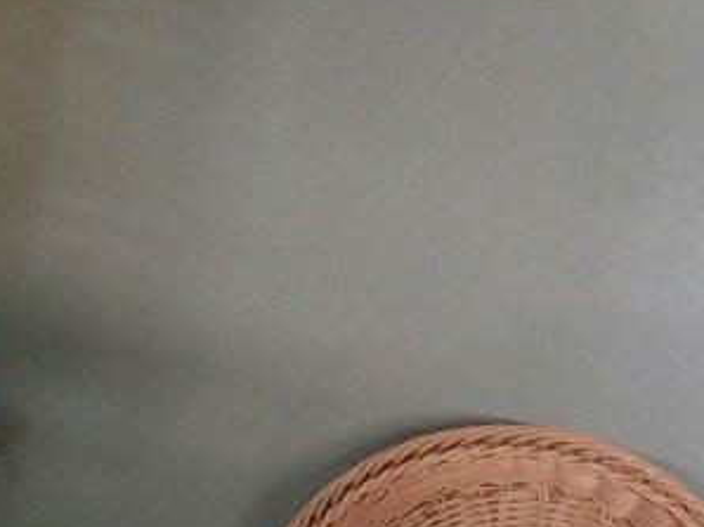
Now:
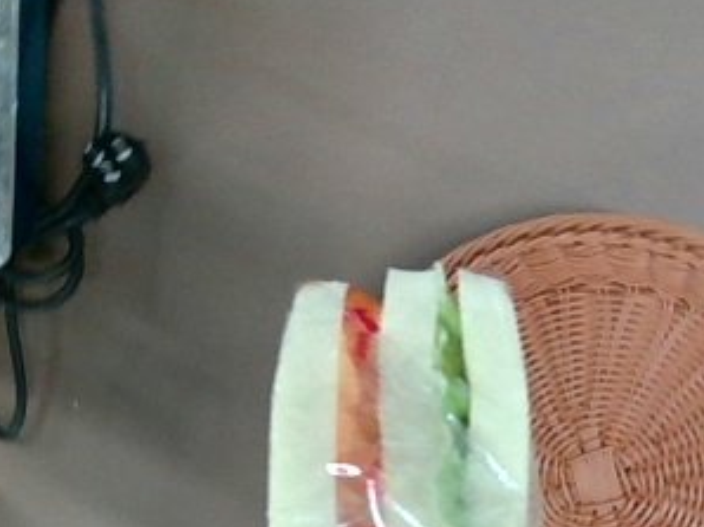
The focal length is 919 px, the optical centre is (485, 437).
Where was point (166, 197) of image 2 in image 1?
[13, 479]
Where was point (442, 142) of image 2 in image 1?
[290, 379]
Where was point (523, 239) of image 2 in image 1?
[389, 468]
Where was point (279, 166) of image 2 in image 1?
[128, 429]
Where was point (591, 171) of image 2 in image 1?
[441, 380]
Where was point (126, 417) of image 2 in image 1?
out of view
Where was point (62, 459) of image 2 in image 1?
out of view
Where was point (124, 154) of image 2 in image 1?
out of view
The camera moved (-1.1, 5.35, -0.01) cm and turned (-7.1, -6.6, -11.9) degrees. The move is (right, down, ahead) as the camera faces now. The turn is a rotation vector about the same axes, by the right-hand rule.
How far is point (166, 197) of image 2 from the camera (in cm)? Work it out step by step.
In image 1: (13, 479)
Lens distortion: small
Corrected for the turn = (13, 479) rotated by (7.1, 6.6, 11.9) degrees = (149, 283)
Shift in y = 283 − 197 = 86 px
Pixels from centre = 283 − 437 = -154 px
Depth = (focal length × move down − pixels from centre × move ahead) ÷ shift = (919 × 5.35 − (-154) × (-0.01)) ÷ 86 = (4916.65 − 1.54) ÷ 86 = 4915.11 ÷ 86 = 57.2 cm
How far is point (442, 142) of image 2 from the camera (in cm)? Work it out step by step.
In image 1: (290, 379)
Lens distortion: small
Corrected for the turn = (290, 379) rotated by (7.1, 6.6, 11.9) degrees = (423, 237)
Shift in y = 237 − 142 = 95 px
Pixels from centre = 237 − 437 = -200 px
Depth = (focal length × move down − pixels from centre × move ahead) ÷ shift = (919 × 5.35 − (-200) × (-0.01)) ÷ 95 = (4916.65 − 2) ÷ 95 = 4914.65 ÷ 95 = 51.7 cm
